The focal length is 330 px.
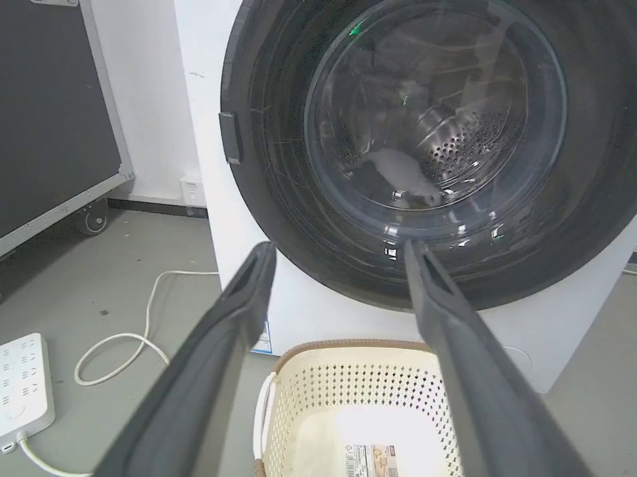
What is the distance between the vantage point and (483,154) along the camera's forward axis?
1.344 feet

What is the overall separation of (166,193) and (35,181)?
397 mm

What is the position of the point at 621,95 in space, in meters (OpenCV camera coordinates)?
(0.298, -0.142, 0.280)

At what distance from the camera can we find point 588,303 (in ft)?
1.446

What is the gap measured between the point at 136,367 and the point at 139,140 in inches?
30.55

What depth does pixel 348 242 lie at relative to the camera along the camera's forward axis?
17.91 inches

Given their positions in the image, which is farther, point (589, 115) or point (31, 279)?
point (31, 279)

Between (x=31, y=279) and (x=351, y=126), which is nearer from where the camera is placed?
(x=351, y=126)

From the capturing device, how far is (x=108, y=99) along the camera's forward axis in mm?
1035

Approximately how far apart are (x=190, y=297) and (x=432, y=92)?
0.745 metres

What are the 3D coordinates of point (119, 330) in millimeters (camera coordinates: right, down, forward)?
(-456, 212, 775)

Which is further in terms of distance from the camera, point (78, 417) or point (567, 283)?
point (78, 417)

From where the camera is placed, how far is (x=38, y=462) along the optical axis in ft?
1.732

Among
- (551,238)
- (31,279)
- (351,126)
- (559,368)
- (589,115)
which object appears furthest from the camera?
(31,279)

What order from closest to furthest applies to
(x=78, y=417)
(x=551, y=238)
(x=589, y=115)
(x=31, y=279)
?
(x=589, y=115) < (x=551, y=238) < (x=78, y=417) < (x=31, y=279)

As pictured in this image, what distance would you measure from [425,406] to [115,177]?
1.142 m

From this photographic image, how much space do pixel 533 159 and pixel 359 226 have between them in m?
0.243

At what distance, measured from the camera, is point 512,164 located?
398mm

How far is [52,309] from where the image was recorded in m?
0.844

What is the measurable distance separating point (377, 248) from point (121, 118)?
105.9cm

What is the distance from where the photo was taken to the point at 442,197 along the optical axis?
1.480 feet

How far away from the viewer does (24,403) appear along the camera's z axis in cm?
59.0

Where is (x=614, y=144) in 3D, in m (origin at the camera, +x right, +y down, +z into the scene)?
(0.306, -0.098, 0.300)
